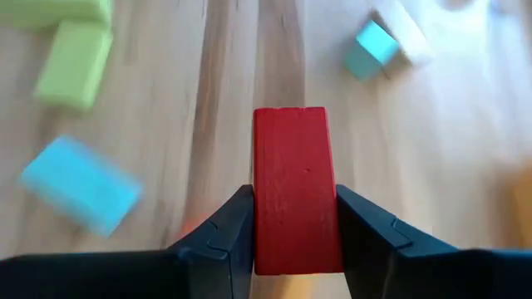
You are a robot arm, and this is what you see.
versus the light green bar block seen at (71, 75), is the red block seen at (296, 212) farther or closer in camera depth? Return JSON. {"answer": "closer"}
Does the red block seen at (296, 212) have a width larger than 6.9 centimetres? Return JSON. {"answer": false}
To sit in the horizontal centre of the image, should the light green bar block seen at (71, 75) move right or left? Return JSON. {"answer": "right"}
If the robot picked up the teal block seen at (76, 182), which horizontal direction would it need to carry it to reach the red block seen at (296, 212)? Return JSON. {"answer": "right"}
Can you tell whether the teal block seen at (76, 182) is farther from the camera or closer to it than the red block seen at (296, 212)? Return JSON. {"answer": "farther"}
vertically in the picture, does the light green bar block seen at (71, 75) go down or up to reach the red block seen at (296, 212)? Return JSON. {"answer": "down"}
Does the light green bar block seen at (71, 75) need to move down or up in the image so that it reaches the teal block seen at (76, 182)? Return JSON. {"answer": "down"}
